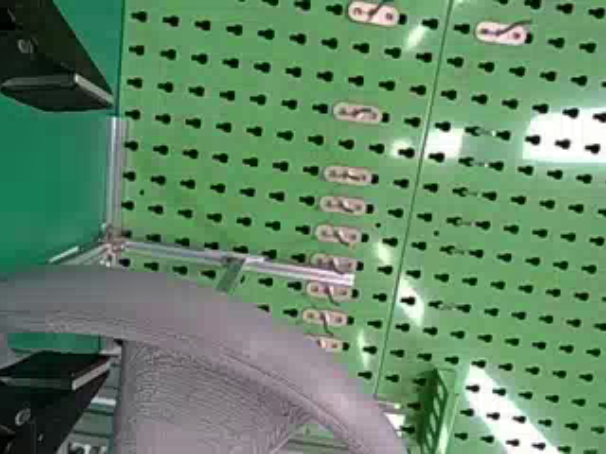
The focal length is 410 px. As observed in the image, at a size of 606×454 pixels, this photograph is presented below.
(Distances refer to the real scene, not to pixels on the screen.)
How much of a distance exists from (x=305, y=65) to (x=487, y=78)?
0.945 ft

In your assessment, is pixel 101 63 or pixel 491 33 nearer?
pixel 101 63

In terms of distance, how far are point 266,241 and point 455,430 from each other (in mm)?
503

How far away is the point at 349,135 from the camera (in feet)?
2.17

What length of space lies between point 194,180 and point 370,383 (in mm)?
475

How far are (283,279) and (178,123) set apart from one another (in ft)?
1.01

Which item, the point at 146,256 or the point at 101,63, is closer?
the point at 101,63

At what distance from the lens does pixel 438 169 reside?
67.5cm

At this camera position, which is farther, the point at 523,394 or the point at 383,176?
the point at 523,394

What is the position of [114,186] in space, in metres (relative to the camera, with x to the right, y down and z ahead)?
(-0.309, -0.067, 0.662)

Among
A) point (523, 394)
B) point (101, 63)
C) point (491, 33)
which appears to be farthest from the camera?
point (523, 394)

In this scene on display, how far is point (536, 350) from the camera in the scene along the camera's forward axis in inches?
28.88

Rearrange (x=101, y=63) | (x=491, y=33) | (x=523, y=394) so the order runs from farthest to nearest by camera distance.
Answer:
(x=523, y=394) → (x=491, y=33) → (x=101, y=63)

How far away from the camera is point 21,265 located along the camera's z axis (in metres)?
0.47

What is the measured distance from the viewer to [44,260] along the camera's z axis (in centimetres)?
51.6

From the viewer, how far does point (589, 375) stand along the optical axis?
747mm

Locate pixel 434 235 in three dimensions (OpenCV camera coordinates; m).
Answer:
(0.222, 0.014, 0.695)

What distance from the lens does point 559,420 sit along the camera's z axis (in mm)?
760

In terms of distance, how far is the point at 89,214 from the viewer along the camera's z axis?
2.021ft

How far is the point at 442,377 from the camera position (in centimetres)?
71.0

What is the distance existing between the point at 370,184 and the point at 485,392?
1.446ft

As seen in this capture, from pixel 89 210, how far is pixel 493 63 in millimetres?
667

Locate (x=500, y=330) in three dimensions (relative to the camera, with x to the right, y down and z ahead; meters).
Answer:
(0.350, 0.183, 0.726)
